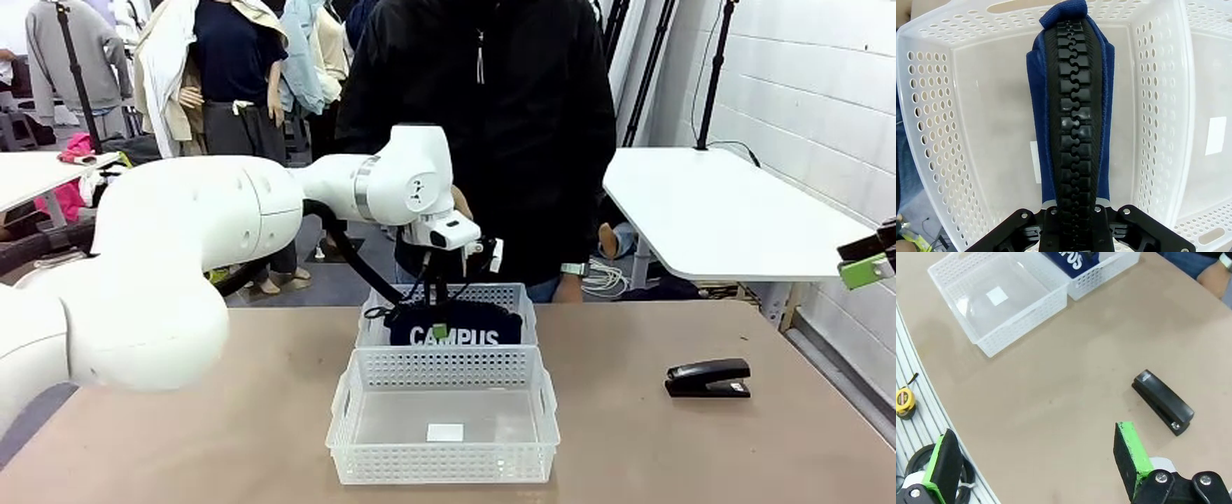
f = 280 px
Which of the stapler located at column 1162, row 400 and the yellow tape measure located at column 905, row 400 is at the greater distance from the camera?
Answer:
It's the yellow tape measure.
Which would the camera see as farther away: pixel column 1063, row 285 or pixel column 1217, row 269?
Answer:
pixel column 1217, row 269
I'd like the distance from the camera to pixel column 1140, row 323. In cm, please. A rough figure will do.
Answer:
About 52 cm from the camera.
What is the distance between the camera and pixel column 1208, row 275? In cm, please. A rough figure will do.
Answer:
63 cm or so.
Estimate how far from the lens pixel column 933, row 335 is. In cm, please. A rough figure will do.
Answer:
Close to 57 cm.
Judging from the image, how far is pixel column 1217, row 269 from pixel column 1105, row 454? In cm, please. A rough figure will do.
Answer:
roughly 54 cm
How far does the yellow tape measure located at column 905, row 400 sit from the stapler located at column 1162, row 400? In cm, please. A rough figure will do.
Answer:
60 cm or so.
